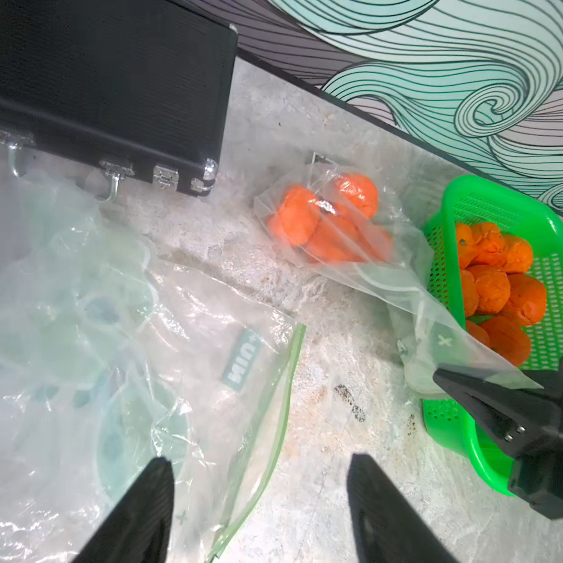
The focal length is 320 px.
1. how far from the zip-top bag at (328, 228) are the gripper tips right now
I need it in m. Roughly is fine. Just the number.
0.33
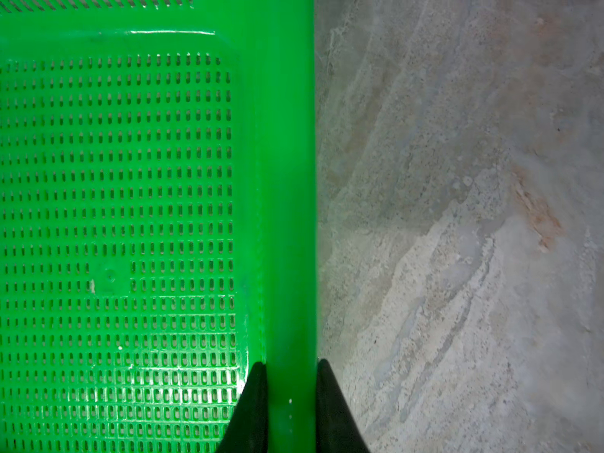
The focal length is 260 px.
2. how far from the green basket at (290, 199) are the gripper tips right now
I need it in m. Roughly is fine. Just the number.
0.06
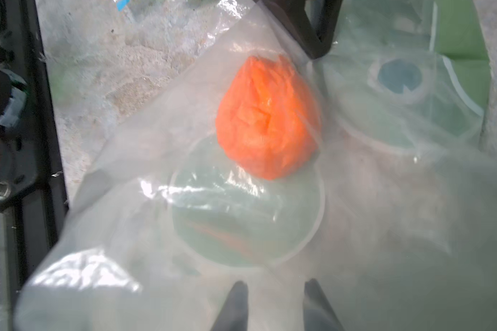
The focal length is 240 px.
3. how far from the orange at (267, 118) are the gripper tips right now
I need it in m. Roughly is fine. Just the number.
0.08
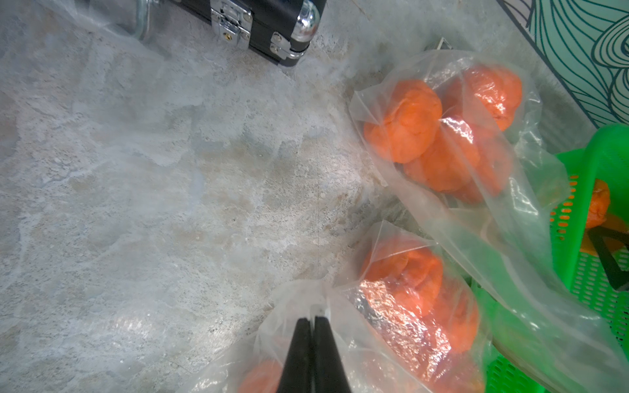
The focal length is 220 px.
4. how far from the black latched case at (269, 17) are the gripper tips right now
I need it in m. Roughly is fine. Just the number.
0.17
